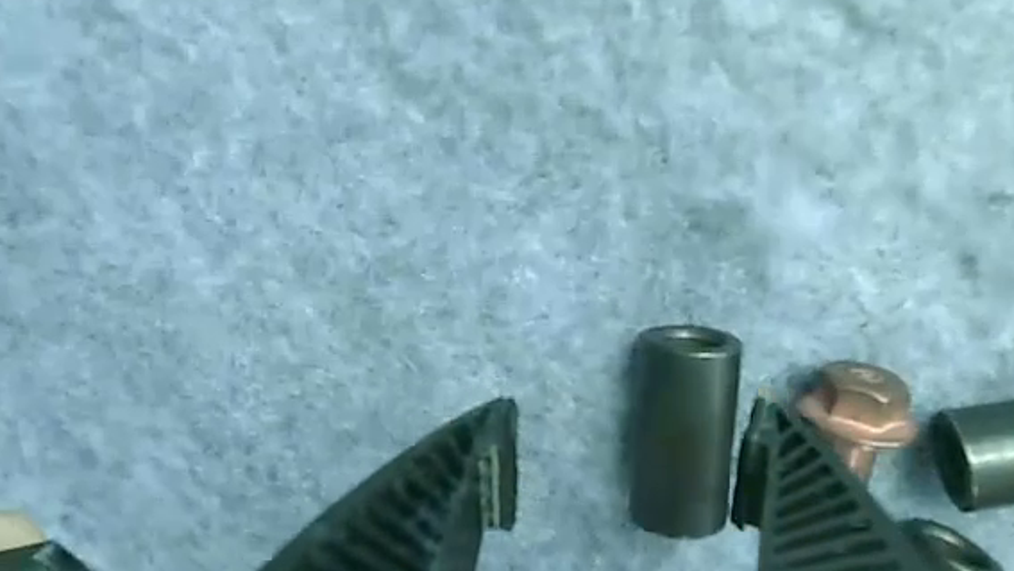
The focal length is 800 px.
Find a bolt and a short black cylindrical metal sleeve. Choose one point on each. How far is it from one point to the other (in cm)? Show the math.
Bolt: at (857, 403), depth ≈ 13.3 cm
Short black cylindrical metal sleeve: at (687, 364), depth ≈ 13.3 cm
Offset across the image ≈ 2.9 cm
Depth offset = 13.3 − 13.3 = 0.0 cm
Total distance = √(offset across the image² + depth offset²) = √(2.9² + 0.0²) = 2.9 cm
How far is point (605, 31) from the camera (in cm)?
13.8
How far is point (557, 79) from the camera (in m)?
0.140
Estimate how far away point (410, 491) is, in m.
0.105
